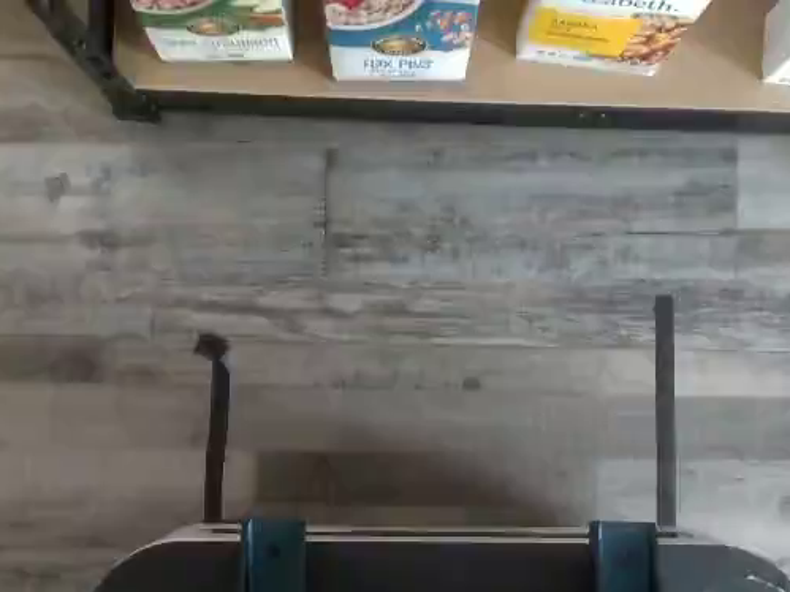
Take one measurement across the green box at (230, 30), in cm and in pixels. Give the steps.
Real size ≈ 12.8 cm
Opposite edges: (144, 30), (292, 30)
Size in the image = 292 − 144 = 148 px
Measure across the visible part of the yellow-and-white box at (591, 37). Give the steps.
Real size ≈ 14.3 cm
Opposite edges: (516, 37), (679, 37)
Size in the image = 679 − 516 = 163 px
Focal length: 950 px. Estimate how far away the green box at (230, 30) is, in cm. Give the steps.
Distance from the camera = focal length × real size / size in the image = 950 × 12.8 / 148 = 82.2 cm
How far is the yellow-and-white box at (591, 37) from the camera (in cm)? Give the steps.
Distance from the camera = focal length × real size / size in the image = 950 × 14.3 / 163 = 83.3 cm
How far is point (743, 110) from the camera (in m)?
0.91
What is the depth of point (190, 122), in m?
1.00
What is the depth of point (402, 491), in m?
0.98
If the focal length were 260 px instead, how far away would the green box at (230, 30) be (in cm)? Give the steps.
Distance from the camera = focal length × real size / size in the image = 260 × 12.8 / 148 = 22.5 cm
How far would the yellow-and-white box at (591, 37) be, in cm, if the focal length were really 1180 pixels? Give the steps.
Distance from the camera = focal length × real size / size in the image = 1180 × 14.3 / 163 = 103.5 cm
